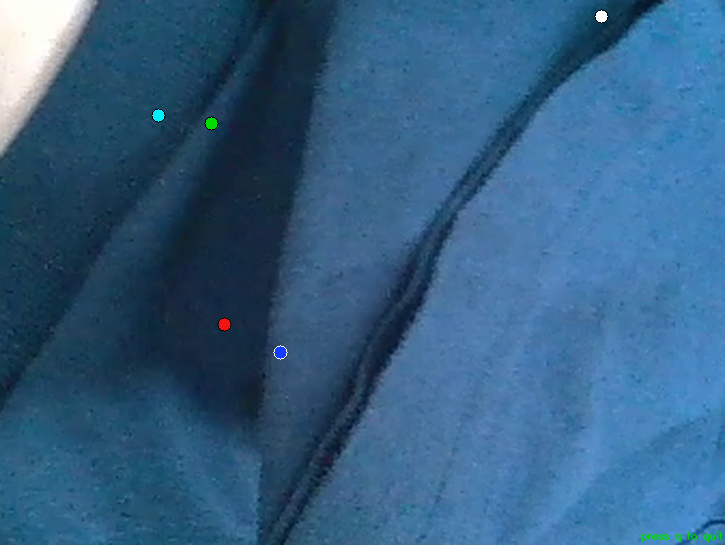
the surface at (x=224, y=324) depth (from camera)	134 mm
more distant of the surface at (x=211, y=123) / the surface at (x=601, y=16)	the surface at (x=601, y=16)
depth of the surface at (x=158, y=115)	130 mm
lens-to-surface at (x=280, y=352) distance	126 mm
